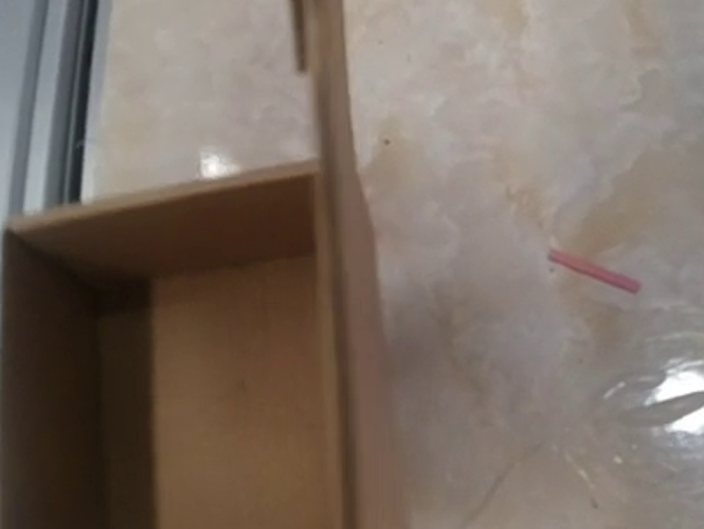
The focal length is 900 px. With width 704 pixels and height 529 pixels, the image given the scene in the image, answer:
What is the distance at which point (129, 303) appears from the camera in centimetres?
30.5

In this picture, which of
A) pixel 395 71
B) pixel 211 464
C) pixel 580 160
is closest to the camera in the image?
pixel 211 464

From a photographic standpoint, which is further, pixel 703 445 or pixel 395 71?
pixel 395 71

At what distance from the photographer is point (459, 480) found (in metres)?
0.31

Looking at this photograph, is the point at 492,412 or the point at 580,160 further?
the point at 580,160

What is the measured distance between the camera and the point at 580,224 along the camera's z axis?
328 millimetres

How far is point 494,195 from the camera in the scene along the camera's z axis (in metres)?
0.34

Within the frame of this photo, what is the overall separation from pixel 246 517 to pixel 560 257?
5.77 inches

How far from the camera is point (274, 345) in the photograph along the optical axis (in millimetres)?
289

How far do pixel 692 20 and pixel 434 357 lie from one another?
0.579 ft

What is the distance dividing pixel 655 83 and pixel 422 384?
152 mm

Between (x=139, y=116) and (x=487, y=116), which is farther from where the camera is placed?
(x=139, y=116)

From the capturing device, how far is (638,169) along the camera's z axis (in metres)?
0.33

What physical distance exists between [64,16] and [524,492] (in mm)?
305

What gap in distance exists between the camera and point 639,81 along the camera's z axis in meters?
0.34

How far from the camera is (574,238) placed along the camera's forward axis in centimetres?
32.7

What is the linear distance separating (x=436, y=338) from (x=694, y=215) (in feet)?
0.35

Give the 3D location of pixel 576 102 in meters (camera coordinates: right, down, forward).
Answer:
(0.089, -0.064, 0.346)

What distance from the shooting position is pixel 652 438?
29.6cm

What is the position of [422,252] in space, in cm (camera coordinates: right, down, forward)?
(2.7, -0.5, 33.8)

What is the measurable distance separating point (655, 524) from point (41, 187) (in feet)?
0.94

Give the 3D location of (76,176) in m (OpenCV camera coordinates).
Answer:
(-0.122, -0.039, 0.390)

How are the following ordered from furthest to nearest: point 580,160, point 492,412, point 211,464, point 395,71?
point 395,71
point 580,160
point 492,412
point 211,464
